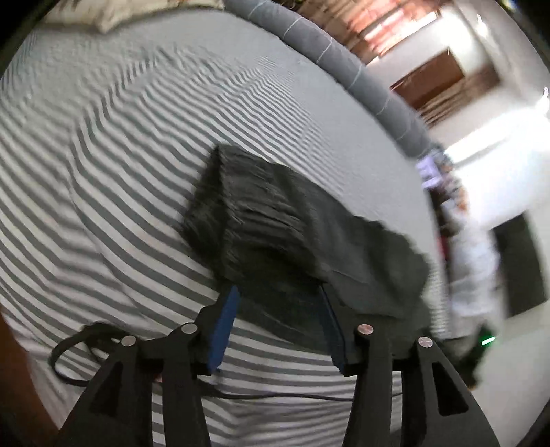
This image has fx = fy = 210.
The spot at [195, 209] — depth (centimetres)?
Approximately 19.8cm
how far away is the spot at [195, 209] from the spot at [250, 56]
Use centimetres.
Approximately 46.6cm
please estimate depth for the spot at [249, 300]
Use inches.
Approximately 8.0in
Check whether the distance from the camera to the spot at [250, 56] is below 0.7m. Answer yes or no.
Yes
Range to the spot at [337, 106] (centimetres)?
Approximately 57.2cm
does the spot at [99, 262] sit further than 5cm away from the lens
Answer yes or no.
Yes
